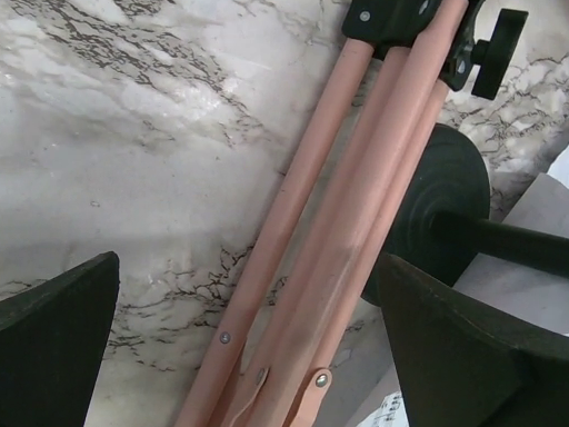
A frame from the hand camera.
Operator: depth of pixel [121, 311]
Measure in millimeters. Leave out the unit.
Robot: 177
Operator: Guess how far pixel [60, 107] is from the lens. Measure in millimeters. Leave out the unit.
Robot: 151
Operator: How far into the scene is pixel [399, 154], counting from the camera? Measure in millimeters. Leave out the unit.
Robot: 169
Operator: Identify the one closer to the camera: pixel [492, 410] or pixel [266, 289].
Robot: pixel [492, 410]
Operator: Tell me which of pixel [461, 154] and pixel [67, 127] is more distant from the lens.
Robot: pixel [461, 154]
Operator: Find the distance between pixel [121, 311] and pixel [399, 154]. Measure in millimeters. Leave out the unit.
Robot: 128
